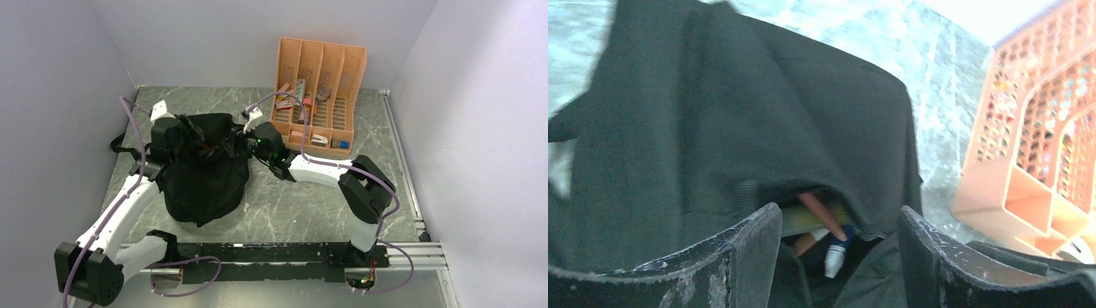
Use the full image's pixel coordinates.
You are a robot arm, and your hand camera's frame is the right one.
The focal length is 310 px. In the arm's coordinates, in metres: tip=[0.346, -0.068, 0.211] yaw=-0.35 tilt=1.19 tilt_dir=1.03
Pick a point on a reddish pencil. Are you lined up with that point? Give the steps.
Reddish pencil: pixel (824, 216)
Spot straight below the gripper: (763, 234)
Gap right in the image ≈ 0.031 m
Gap up in the image ≈ 0.011 m
Image right, in the arm's axes = (cos(yaw), sin(yaw)) = (cos(-0.35), sin(-0.35)) = (0.939, -0.343)
Image up, in the arm's axes = (-sin(yaw), cos(yaw)) = (0.343, 0.939)
Move = gap right × image right + gap up × image up = 0.031 × (0.939, -0.343) + 0.011 × (0.343, 0.939) = (0.033, 0.000) m
Goal = tip + move = (0.346, -0.068) + (0.033, 0.000) = (0.379, -0.068) m
Length of the move = √(0.033² + 0.000²) = 0.033 m
Lined up (within 0.02 m)? 0.033 ≥ 0.02, so no
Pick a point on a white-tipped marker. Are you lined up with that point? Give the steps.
White-tipped marker: pixel (835, 261)
Spot straight below the gripper: (763, 234)
Gap right in the image ≈ 0.049 m
Gap up in the image ≈ -0.025 m
Image right, in the arm's axes = (cos(yaw), sin(yaw)) = (cos(-0.35), sin(-0.35)) = (0.939, -0.343)
Image up, in the arm's axes = (-sin(yaw), cos(yaw)) = (0.343, 0.939)
Move = gap right × image right + gap up × image up = 0.049 × (0.939, -0.343) + (-0.025) × (0.343, 0.939) = (0.037, -0.040) m
Goal = tip + move = (0.346, -0.068) + (0.037, -0.040) = (0.383, -0.108) m
Length of the move = √(0.037² + (-0.040)²) = 0.054 m
Lined up (within 0.02 m)? 0.054 ≥ 0.02, so no
